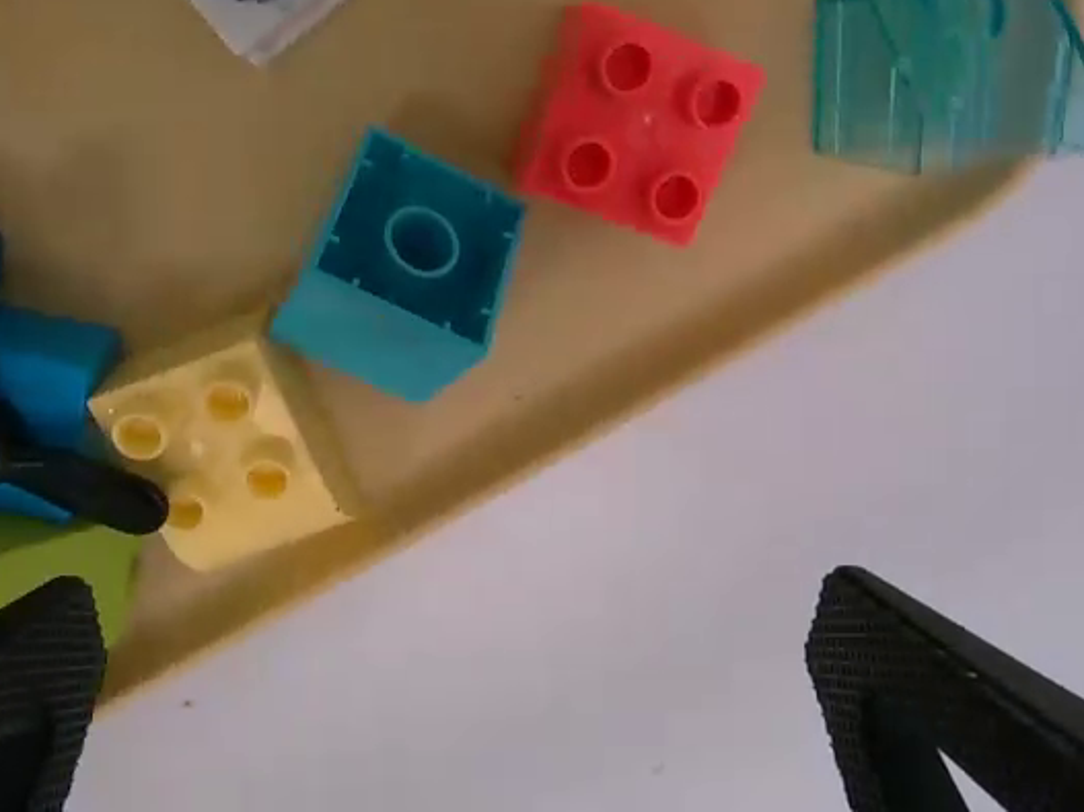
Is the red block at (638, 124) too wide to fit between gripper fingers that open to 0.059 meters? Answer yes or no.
No
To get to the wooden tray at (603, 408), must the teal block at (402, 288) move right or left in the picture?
Right
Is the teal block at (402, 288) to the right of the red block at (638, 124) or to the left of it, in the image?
Left
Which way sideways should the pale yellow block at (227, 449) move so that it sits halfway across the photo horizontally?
Right
